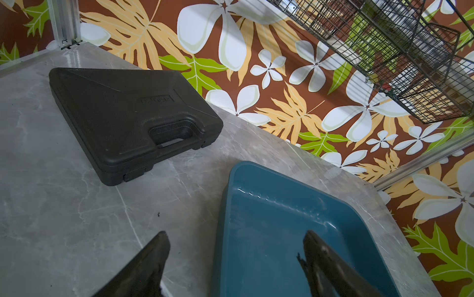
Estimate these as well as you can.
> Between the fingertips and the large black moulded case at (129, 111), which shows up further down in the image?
the fingertips
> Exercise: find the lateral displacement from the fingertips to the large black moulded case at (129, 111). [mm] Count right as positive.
-168
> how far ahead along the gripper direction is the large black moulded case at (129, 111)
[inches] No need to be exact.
8
